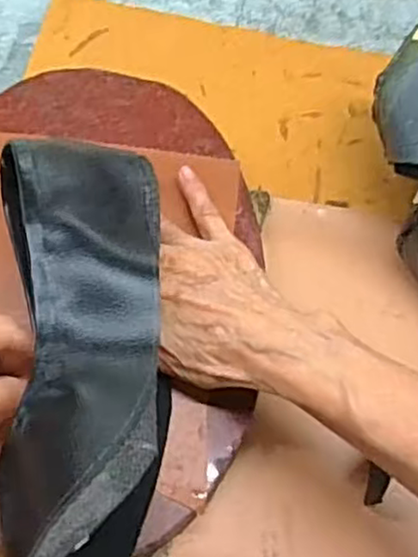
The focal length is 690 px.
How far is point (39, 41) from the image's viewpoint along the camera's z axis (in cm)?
49.7

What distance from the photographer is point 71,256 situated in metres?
0.321

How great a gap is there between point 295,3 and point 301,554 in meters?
0.403

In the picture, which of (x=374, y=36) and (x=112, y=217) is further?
(x=374, y=36)

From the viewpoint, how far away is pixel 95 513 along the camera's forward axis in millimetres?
228

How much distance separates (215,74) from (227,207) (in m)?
0.134

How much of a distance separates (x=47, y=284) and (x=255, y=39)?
30.1 cm

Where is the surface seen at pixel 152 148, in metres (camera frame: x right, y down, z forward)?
(-0.036, -0.080, 0.434)

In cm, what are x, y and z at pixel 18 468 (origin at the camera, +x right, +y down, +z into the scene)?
(-7.7, 7.7, 26.5)

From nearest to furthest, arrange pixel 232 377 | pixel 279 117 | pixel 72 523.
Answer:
pixel 72 523
pixel 232 377
pixel 279 117

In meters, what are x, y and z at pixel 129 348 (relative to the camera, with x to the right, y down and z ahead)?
(-0.036, 0.032, 0.303)

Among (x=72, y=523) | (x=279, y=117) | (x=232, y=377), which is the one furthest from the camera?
(x=279, y=117)

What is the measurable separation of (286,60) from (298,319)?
10.06 inches

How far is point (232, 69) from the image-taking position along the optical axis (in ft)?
1.681

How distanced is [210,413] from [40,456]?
0.116m

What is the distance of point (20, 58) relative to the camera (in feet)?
1.611

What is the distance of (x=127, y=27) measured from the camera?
51.7cm

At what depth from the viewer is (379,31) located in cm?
54.8

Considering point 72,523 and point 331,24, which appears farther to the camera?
point 331,24

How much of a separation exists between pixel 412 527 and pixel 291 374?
129 mm

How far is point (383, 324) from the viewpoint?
428mm

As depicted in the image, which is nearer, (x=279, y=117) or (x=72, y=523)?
(x=72, y=523)

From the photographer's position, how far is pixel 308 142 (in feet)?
1.614
